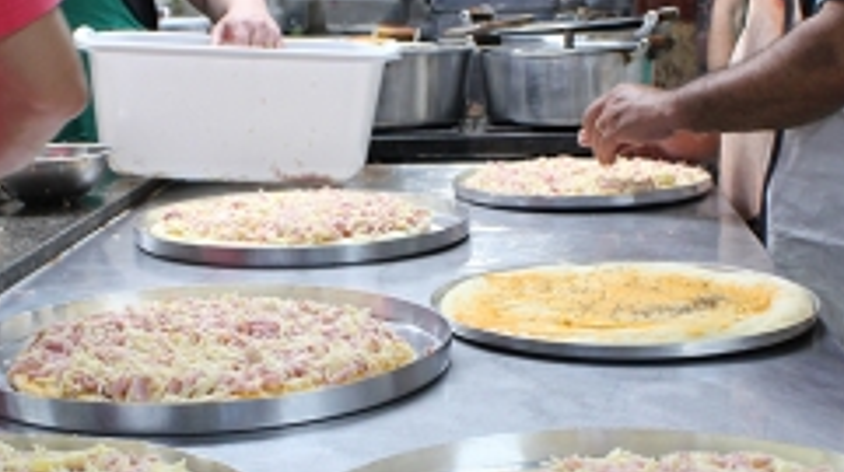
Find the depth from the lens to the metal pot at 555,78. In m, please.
3.71

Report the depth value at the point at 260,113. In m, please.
3.12

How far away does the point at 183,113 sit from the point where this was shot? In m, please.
3.12

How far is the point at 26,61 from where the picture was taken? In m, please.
2.37

